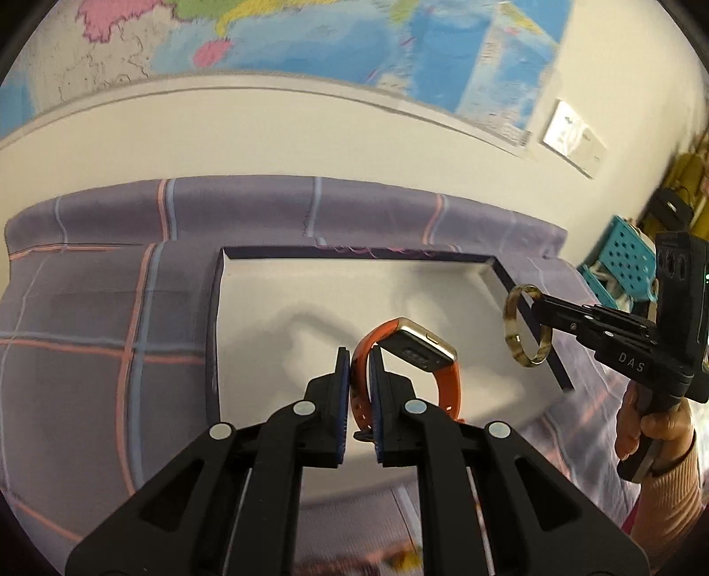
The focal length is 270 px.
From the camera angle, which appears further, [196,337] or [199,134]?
[199,134]

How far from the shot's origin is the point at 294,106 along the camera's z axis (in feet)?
0.729

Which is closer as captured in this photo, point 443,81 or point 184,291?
point 184,291

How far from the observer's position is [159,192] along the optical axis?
0.215 metres

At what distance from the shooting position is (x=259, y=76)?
0.188m

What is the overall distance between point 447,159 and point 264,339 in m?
0.304

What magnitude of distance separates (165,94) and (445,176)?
0.350 meters

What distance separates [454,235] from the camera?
0.382 metres

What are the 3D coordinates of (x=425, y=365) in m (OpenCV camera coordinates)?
(0.037, 0.042, 0.138)

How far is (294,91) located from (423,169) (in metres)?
0.186

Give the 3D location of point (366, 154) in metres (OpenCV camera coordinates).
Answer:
(0.012, -0.149, 0.286)

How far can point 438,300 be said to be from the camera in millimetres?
263

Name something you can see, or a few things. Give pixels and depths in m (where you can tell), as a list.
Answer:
- orange watch (423, 350): 0.132 m
- dark blue tray (213, 319): 0.161 m
- bangle (514, 319)
- purple plaid cloth (111, 332)

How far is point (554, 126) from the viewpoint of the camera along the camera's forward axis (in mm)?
290

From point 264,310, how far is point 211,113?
0.199 meters

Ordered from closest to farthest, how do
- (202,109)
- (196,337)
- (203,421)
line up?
(203,421) → (196,337) → (202,109)

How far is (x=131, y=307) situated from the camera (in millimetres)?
162

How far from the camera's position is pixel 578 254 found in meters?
0.635
